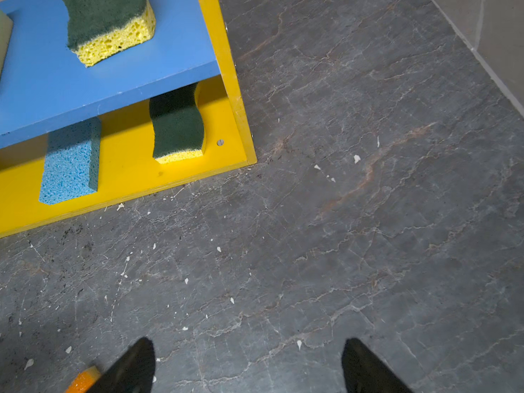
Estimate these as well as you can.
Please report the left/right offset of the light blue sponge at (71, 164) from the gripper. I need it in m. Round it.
0.24 left
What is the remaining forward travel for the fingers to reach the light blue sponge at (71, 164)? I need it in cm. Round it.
27
